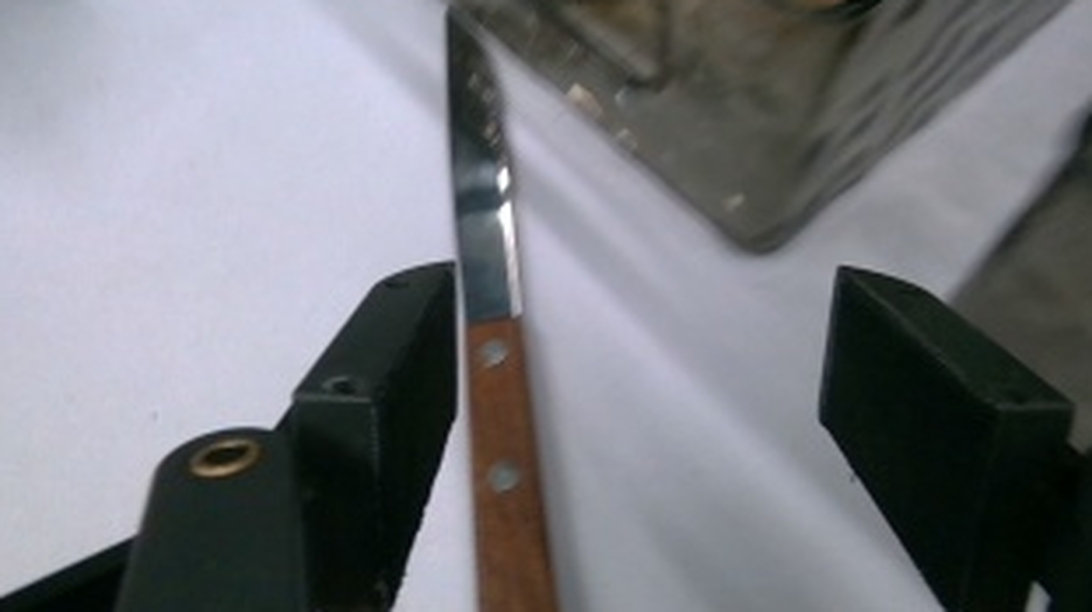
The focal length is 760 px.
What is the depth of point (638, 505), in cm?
15.6
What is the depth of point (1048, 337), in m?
0.122
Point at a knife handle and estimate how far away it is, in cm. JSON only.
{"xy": [519, 589], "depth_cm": 14.7}
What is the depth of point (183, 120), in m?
0.220
